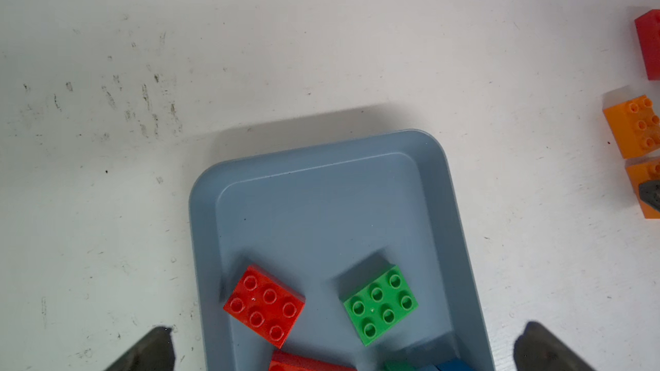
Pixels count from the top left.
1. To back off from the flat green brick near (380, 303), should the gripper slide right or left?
left
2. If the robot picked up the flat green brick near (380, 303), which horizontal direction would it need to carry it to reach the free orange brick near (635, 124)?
right
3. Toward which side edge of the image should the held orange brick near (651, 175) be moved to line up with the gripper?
left
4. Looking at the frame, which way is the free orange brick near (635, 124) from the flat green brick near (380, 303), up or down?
up
